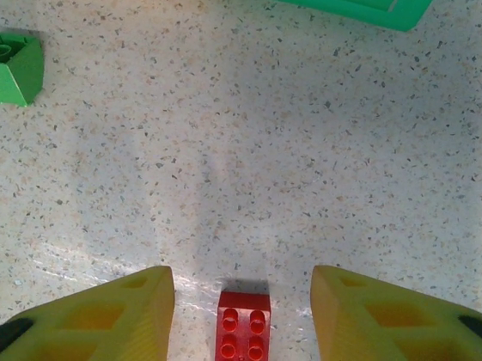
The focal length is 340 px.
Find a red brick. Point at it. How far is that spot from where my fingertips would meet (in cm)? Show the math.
Where the fingertips would meet: pixel (241, 283), depth ≈ 9.3 cm
Red brick: pixel (243, 327), depth ≈ 19.7 cm
Ahead = object depth − fingertip depth = 19.7 − 9.3 = 10.4 cm
Right of the fingertips ≈ 0.3 cm
Down from the fingertips ≈ 6.5 cm
Straight-line distance = √(ahead² + right² + down²) = √(10.4² + 0.3² + 6.5²) = 12.3 cm
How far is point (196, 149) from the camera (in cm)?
21.0
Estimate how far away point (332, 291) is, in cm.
7.4
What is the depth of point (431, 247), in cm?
20.6
